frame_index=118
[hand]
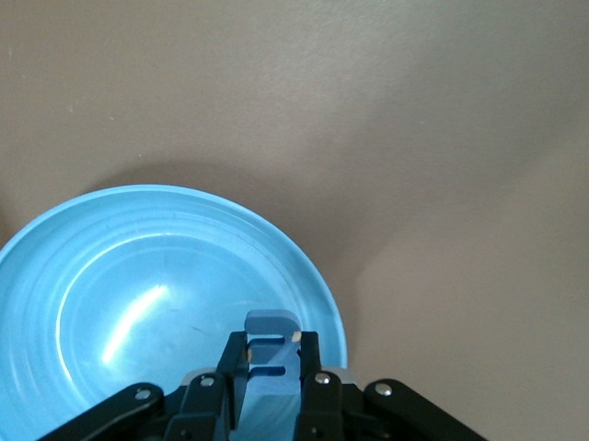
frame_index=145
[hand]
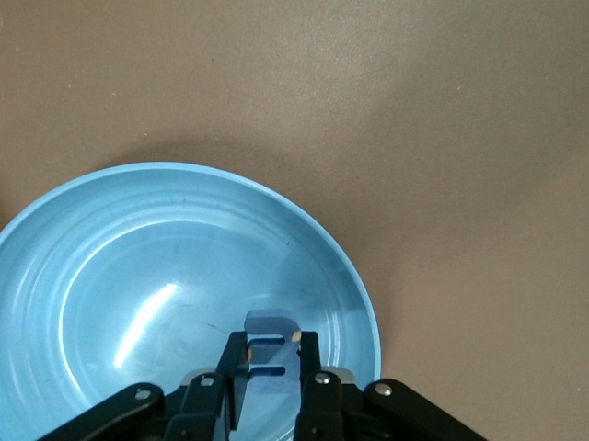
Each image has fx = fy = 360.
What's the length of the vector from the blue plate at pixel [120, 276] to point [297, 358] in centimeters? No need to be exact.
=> Approx. 10 centimeters
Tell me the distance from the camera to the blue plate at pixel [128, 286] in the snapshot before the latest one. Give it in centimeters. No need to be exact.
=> Approx. 20 centimeters
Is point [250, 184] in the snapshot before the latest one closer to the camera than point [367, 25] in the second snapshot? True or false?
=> False
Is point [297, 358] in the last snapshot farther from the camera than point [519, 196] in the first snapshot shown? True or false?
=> False
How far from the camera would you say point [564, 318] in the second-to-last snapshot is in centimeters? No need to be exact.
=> Approx. 23 centimeters
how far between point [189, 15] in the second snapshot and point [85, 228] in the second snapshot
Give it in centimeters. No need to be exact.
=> Approx. 11 centimeters
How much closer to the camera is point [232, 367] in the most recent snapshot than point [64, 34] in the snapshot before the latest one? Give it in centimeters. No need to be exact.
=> 5 centimeters
